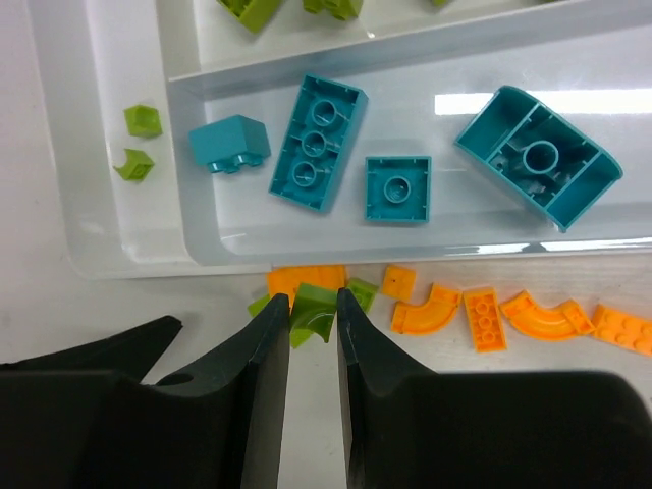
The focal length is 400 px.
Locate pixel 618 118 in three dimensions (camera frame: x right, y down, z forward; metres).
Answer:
(0.136, -0.060, 0.186)

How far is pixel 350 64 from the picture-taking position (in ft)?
0.674

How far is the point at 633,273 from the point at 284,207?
0.184 meters

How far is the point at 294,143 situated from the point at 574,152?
0.424ft

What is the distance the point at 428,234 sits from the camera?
0.217 m

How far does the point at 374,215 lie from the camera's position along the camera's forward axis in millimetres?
207

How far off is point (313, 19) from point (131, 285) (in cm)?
21.0

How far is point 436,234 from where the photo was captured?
0.709 feet

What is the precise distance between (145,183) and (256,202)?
0.083m

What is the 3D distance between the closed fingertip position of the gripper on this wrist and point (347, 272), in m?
0.088

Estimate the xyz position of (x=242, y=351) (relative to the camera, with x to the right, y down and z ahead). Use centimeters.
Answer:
(-1.9, 2.3, 9.0)

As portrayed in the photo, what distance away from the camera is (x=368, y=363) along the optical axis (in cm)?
8.2

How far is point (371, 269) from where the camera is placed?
23.2 centimetres

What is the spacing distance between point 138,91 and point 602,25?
0.258 m

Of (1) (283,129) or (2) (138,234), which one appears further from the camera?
(2) (138,234)

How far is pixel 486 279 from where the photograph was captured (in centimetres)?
21.6

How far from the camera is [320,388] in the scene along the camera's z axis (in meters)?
0.253

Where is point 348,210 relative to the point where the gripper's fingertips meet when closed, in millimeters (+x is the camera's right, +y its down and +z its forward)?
(17, -40, 78)

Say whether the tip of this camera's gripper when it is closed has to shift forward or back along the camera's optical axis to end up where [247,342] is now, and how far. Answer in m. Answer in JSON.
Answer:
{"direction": "back", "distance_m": 0.053}

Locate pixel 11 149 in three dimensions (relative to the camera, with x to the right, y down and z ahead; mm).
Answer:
(-236, -73, 297)

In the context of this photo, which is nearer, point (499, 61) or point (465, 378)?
point (465, 378)

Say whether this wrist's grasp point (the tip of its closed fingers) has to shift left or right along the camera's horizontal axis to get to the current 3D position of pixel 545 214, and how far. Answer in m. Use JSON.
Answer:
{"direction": "right", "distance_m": 0.093}

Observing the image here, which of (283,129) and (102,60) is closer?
(283,129)

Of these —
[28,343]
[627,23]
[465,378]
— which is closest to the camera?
[465,378]

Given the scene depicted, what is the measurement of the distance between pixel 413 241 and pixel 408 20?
114 mm

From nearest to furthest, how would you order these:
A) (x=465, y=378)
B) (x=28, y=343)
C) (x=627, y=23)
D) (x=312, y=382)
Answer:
(x=465, y=378), (x=627, y=23), (x=312, y=382), (x=28, y=343)

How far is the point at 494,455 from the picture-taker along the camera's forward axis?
1.17 inches
